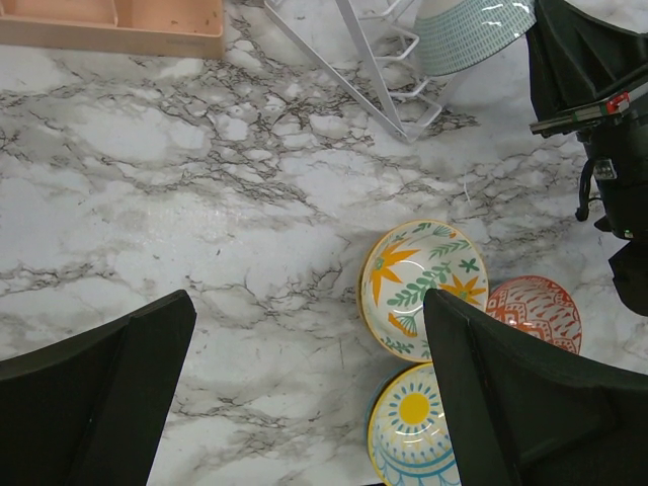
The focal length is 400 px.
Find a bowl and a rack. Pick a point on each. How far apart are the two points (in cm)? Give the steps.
Bowl: pixel (421, 255), depth: about 38.7 cm
Rack: pixel (383, 101), depth: about 40.6 cm
Difference across the image: about 16.1 cm
Depth difference = 40.6 - 38.7 = 1.9 cm
Distance = sqrt(difference across the image^2 + depth difference^2) = sqrt(16.1^2 + 1.9^2) = 16.2 cm
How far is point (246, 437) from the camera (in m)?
0.38
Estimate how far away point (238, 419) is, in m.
0.38
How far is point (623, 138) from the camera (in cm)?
29.1
